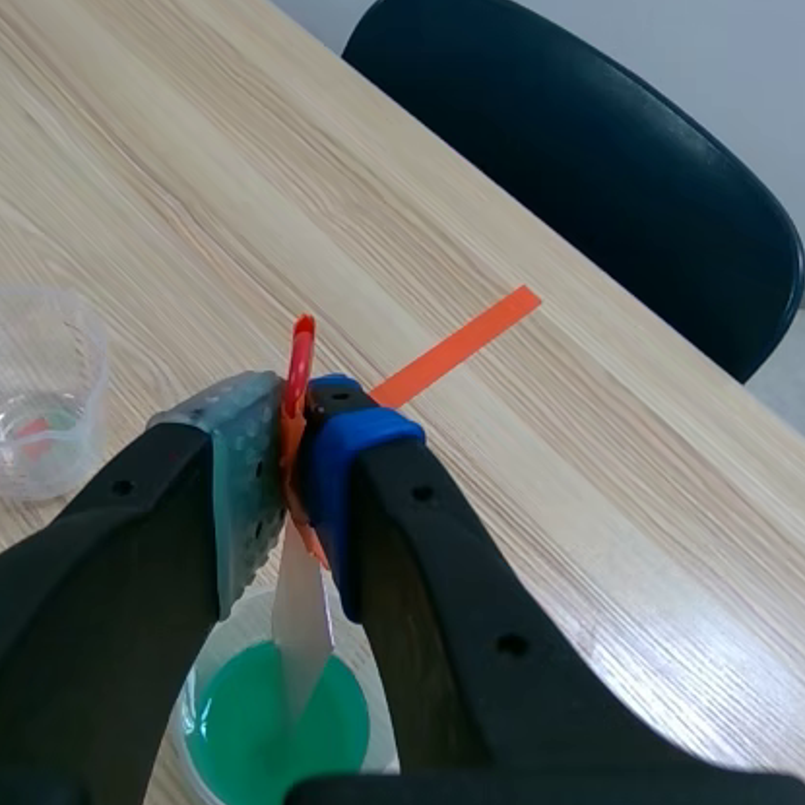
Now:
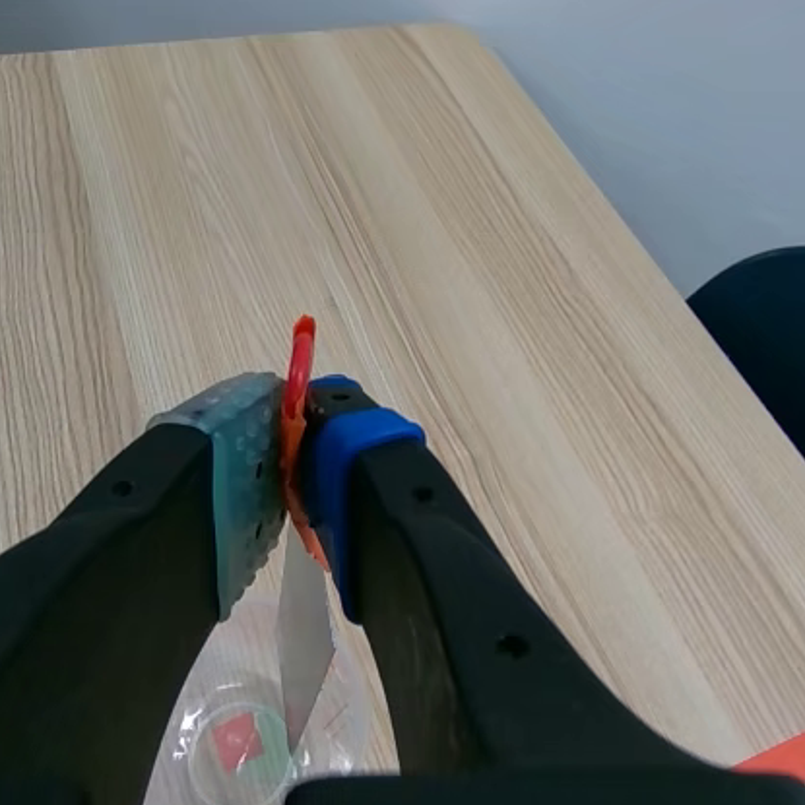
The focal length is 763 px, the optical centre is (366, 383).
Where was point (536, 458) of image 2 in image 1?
[235, 192]
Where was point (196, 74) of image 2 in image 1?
out of view
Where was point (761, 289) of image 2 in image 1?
[390, 28]
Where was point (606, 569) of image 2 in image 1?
[308, 254]
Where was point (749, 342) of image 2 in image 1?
[394, 74]
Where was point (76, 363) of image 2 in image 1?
out of view
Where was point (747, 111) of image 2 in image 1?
out of view
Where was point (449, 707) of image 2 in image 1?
on the gripper
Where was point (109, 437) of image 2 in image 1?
out of view
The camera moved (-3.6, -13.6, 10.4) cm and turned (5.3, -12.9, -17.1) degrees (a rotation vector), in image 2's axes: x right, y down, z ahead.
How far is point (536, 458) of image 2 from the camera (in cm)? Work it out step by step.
Match in image 1: (235, 192)
Lens distortion: small
Corrected for the turn = (235, 192) rotated by (-5.3, 12.9, 17.1) degrees = (457, 262)
Shift in y = 262 − 458 = -196 px
Pixels from centre = 262 − 383 = -121 px
Depth = (focal length × move down − pixels from centre × move ahead) / shift = (763 × (-13.6) − (-121) × 10.4) / (-196) = (-10376.8 − (-1258.4)) / (-196) = -9118.4 / (-196) = 46.5 cm
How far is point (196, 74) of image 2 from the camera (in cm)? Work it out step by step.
Match in image 1: out of view, so can't triangulate
Estimated depth ≈ 63.0 cm
